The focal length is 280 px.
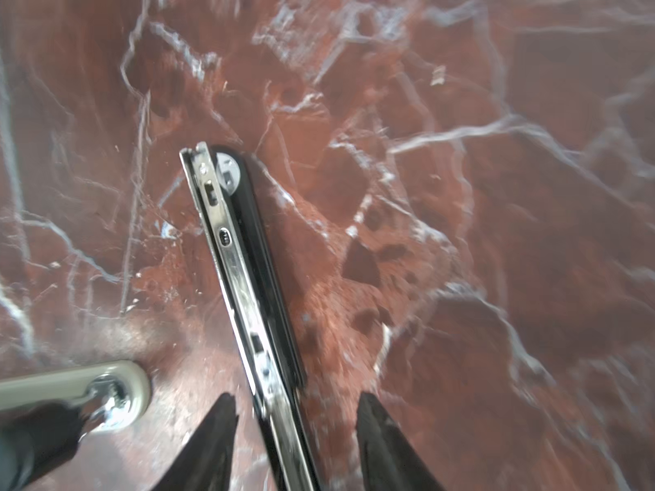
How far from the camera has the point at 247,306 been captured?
0.14m

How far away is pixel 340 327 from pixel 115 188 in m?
0.17

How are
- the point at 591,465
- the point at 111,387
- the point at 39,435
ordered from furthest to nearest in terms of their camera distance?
the point at 591,465
the point at 111,387
the point at 39,435

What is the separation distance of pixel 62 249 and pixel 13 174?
0.207ft

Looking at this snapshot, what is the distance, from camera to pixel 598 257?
189 millimetres

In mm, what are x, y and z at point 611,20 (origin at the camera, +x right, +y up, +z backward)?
(180, 136, -204)

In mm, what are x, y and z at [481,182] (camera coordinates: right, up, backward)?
(95, 37, -189)

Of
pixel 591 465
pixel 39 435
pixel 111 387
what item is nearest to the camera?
pixel 39 435

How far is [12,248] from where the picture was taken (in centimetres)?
16.2

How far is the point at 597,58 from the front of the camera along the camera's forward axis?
0.20m

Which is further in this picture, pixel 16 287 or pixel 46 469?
pixel 16 287

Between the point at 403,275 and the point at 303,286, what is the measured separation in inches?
2.47

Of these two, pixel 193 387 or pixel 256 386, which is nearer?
pixel 256 386

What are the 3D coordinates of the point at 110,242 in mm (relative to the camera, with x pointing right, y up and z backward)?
(-145, 2, -168)

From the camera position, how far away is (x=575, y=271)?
18.8cm

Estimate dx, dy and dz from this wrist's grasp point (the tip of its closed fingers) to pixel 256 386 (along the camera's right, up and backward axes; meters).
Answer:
(-0.026, -0.019, -0.050)

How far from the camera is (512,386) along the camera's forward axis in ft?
0.59

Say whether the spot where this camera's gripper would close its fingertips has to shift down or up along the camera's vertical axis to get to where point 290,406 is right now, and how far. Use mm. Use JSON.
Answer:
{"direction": "down", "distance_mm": 28}

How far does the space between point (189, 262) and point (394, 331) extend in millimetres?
136

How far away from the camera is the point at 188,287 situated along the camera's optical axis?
0.555 ft

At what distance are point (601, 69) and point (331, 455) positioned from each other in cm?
28.3

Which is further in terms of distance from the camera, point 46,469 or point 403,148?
point 403,148

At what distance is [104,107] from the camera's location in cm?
17.5

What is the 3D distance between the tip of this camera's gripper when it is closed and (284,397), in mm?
57

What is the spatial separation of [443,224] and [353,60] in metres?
0.12

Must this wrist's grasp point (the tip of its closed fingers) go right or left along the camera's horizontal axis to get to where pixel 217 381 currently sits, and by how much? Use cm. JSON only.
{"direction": "left", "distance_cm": 5.7}

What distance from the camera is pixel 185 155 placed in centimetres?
14.8
